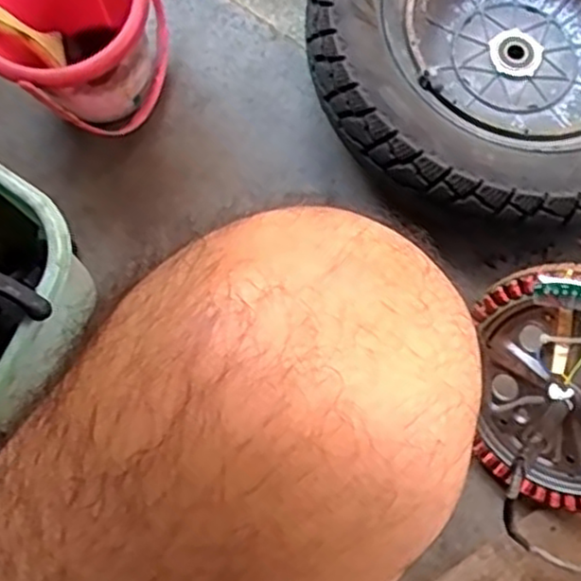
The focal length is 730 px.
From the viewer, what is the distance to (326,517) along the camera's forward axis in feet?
0.576

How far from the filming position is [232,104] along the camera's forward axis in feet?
2.417

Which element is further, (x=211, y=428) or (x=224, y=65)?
(x=224, y=65)

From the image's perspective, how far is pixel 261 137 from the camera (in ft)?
2.410

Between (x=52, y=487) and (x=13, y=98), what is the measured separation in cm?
59.4

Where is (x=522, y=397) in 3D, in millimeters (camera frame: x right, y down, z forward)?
(194, 90, 592)

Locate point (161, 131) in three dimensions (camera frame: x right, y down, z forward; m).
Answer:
(-0.124, -0.154, 0.723)

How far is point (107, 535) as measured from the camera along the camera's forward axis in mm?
194

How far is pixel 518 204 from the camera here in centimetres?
58.9

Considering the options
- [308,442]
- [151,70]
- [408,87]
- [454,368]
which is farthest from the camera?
[151,70]

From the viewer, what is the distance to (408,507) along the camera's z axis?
0.179 metres

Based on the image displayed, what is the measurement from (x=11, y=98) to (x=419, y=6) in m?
0.402

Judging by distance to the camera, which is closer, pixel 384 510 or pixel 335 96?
pixel 384 510

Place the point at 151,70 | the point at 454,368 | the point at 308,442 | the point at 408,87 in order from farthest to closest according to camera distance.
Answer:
the point at 151,70 → the point at 408,87 → the point at 454,368 → the point at 308,442

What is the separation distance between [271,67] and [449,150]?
23.5cm

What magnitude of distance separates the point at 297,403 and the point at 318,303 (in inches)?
1.06

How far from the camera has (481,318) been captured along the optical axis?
57.6 cm

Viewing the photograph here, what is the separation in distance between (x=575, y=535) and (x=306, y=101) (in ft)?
1.568

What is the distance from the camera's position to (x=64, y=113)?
639 mm

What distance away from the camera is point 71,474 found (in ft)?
0.656

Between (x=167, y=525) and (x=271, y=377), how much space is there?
0.157 feet

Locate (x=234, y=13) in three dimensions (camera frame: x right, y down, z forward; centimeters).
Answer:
(-5.6, -28.1, 75.7)

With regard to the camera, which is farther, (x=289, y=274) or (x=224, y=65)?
(x=224, y=65)
